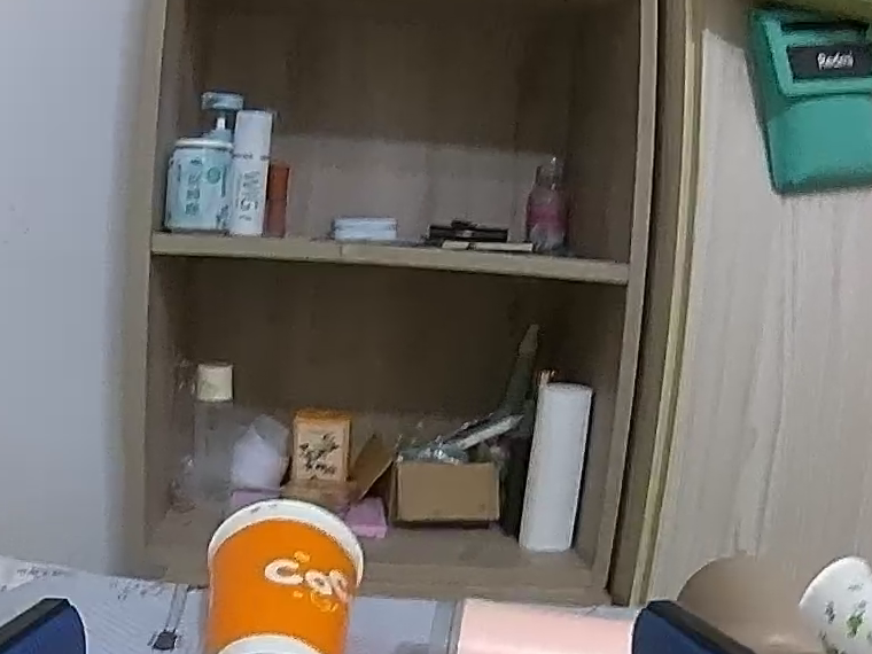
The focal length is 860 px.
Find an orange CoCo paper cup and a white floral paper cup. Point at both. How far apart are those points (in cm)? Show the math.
Orange CoCo paper cup: pixel (283, 561), depth ≈ 42.3 cm
White floral paper cup: pixel (851, 608), depth ≈ 44.3 cm
Offset across the image ≈ 33.9 cm
Depth offset = 44.3 - 42.3 = 2.0 cm
Straight-line distance = √(offset across the image² + depth offset²) = √(33.9² + 2.0²) = 34.0 cm
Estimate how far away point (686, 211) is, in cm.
70.8
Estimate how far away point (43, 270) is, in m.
1.099
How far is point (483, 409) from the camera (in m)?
1.065
